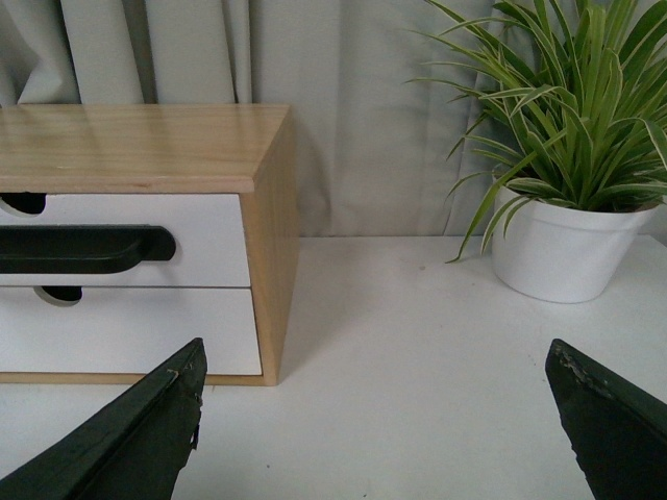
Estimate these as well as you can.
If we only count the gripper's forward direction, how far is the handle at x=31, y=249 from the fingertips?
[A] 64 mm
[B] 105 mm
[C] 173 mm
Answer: C
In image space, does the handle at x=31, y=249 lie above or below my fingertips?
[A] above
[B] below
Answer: A
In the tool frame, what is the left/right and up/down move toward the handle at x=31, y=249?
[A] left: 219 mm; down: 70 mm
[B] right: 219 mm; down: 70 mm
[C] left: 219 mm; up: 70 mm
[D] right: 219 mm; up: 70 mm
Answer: A
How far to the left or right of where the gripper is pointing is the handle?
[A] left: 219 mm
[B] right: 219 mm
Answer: A
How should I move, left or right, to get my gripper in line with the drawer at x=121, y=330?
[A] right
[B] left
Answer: B
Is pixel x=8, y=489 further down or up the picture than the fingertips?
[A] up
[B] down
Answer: B
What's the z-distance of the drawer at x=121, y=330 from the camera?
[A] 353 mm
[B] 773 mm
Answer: A
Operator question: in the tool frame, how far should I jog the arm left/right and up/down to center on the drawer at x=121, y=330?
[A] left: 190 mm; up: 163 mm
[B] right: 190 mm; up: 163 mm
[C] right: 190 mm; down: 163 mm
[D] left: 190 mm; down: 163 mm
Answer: D
